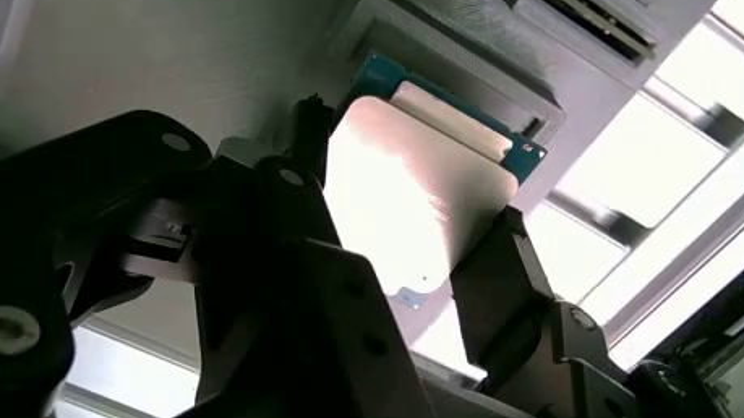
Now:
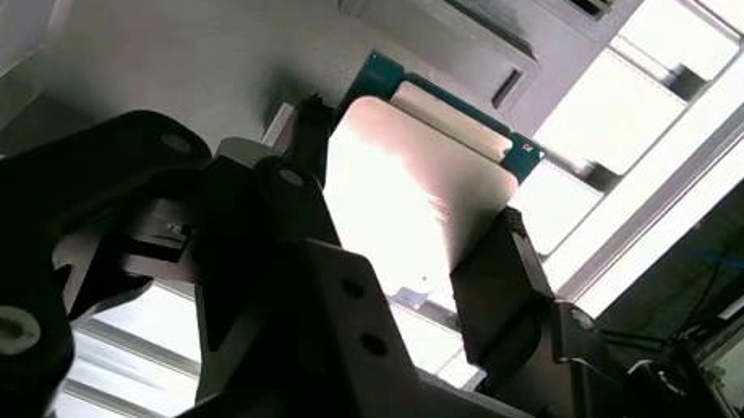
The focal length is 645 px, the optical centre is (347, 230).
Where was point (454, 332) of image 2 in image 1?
hidden
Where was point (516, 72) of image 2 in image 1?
[536, 120]
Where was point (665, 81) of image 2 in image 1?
[700, 123]
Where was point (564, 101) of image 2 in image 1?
[588, 147]
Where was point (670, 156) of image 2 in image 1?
[705, 207]
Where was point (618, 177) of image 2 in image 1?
[646, 230]
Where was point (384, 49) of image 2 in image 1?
hidden
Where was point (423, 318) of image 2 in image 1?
hidden
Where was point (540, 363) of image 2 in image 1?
on the gripper
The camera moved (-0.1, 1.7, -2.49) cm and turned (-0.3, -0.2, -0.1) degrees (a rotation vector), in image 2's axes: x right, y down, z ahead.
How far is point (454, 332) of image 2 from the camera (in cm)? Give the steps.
Match in image 1: hidden, so can't triangulate
Estimated depth ≈ 26.2 cm
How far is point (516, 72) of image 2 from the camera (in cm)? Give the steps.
Match in image 1: (536, 120)
Lens distortion: small
Corrected for the turn = (536, 120) rotated by (0.3, 0.2, 0.1) degrees = (539, 117)
Parallax in y = 117 − 72 = 45 px
Pixels from centre = 117 − 230 = -113 px
Depth = (focal length × move down − pixels from centre × move ahead) ÷ parallax = (645 × 1.7 − (-113) × (-2.49)) ÷ 45 = (1096.5 − 281.37) ÷ 45 = 815.13 ÷ 45 = 18.1 cm
